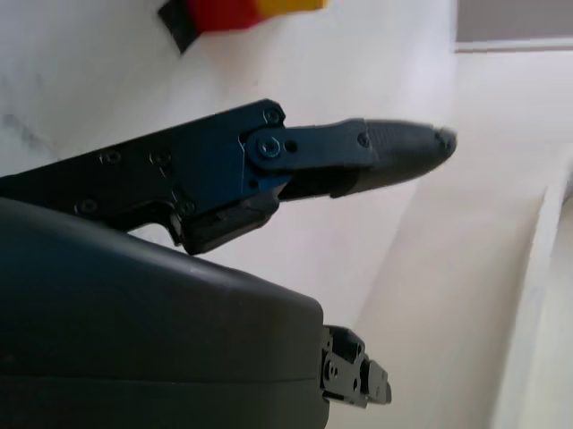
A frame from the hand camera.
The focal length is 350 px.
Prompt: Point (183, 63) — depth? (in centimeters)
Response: 23.4 centimeters.

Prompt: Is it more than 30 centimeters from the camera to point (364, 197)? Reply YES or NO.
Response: YES.

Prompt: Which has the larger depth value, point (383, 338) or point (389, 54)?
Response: Point (383, 338).

